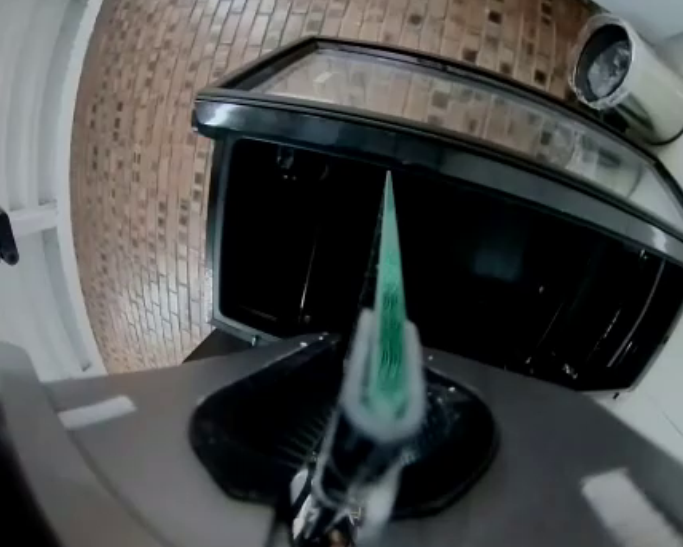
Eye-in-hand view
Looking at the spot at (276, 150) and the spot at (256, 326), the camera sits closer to the spot at (276, 150).
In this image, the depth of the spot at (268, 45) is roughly 510mm.
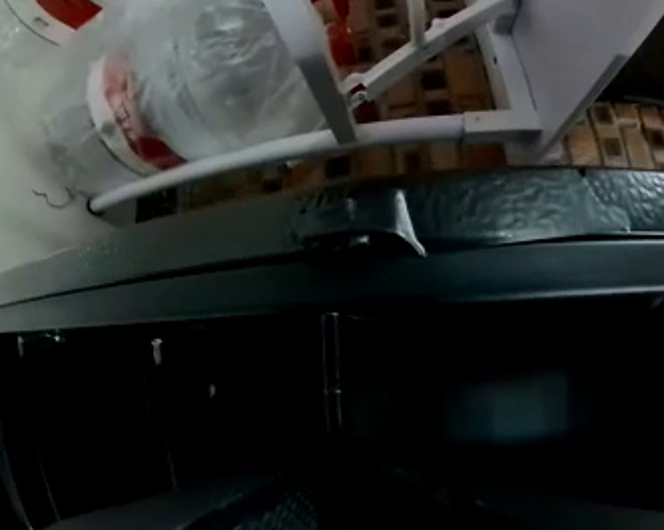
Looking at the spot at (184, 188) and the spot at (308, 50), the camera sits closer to the spot at (308, 50).
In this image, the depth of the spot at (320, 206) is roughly 85mm.
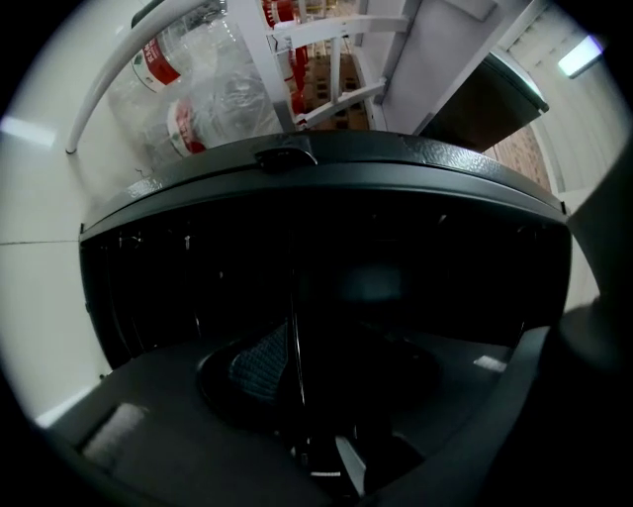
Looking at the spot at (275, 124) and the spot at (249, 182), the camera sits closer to the spot at (249, 182).
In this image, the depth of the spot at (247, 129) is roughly 275mm.
